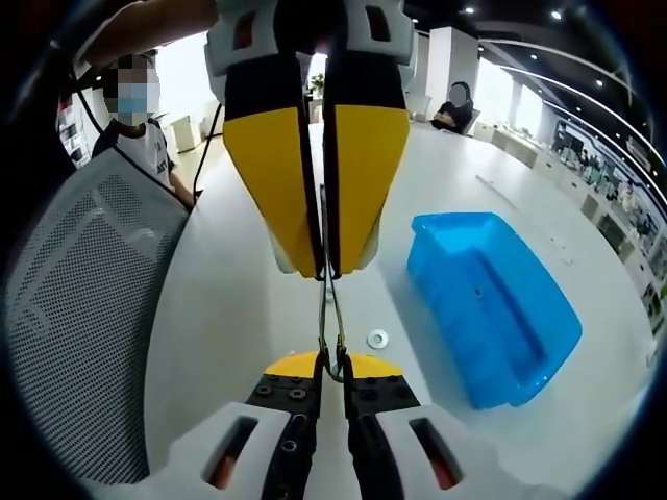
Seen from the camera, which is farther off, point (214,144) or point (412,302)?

point (214,144)

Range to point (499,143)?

approx. 205.4 centimeters

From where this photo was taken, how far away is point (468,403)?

approx. 11.2 centimeters

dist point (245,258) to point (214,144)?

approx. 409.6 centimeters

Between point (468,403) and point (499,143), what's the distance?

approx. 327.8 centimeters

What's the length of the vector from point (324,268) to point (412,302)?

approx. 14.0 centimeters

